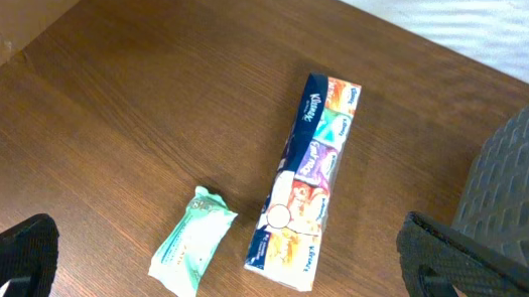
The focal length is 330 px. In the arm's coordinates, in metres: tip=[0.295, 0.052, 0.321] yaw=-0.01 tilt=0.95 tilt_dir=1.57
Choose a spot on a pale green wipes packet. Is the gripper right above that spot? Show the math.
Pale green wipes packet: pixel (182, 256)
Spot straight below the gripper: (241, 278)
Gap right in the picture ≈ -0.066 m
Gap up in the picture ≈ 0.020 m
Picture right, in the arm's axes = (cos(yaw), sin(yaw)) = (cos(-0.01), sin(-0.01)) = (1.000, -0.010)
Picture up, in the arm's axes = (-sin(yaw), cos(yaw)) = (0.010, 1.000)
Move = gap right × picture right + gap up × picture up = -0.066 × (1.000, -0.010) + 0.020 × (0.010, 1.000) = (-0.066, 0.021) m
Target = tip + move = (0.295, 0.052) + (-0.066, 0.021) = (0.229, 0.073) m
Distance to move = √((-0.066)² + 0.021²) = 0.069 m
Lined up (within 0.02 m)? 0.069 ≥ 0.02, so no
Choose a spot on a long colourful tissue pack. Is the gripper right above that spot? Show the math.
Long colourful tissue pack: pixel (283, 255)
Spot straight below the gripper: (241, 278)
Gap right in the picture ≈ 0.046 m
Gap up in the picture ≈ 0.020 m
Picture right, in the arm's axes = (cos(yaw), sin(yaw)) = (cos(-0.01), sin(-0.01)) = (1.000, -0.010)
Picture up, in the arm's axes = (-sin(yaw), cos(yaw)) = (0.010, 1.000)
Move = gap right × picture right + gap up × picture up = 0.046 × (1.000, -0.010) + 0.020 × (0.010, 1.000) = (0.046, 0.020) m
Target = tip + move = (0.295, 0.052) + (0.046, 0.020) = (0.341, 0.072) m
Distance to move = √(0.046² + 0.020²) = 0.050 m
Lined up (within 0.02 m)? 0.050 ≥ 0.02, so no
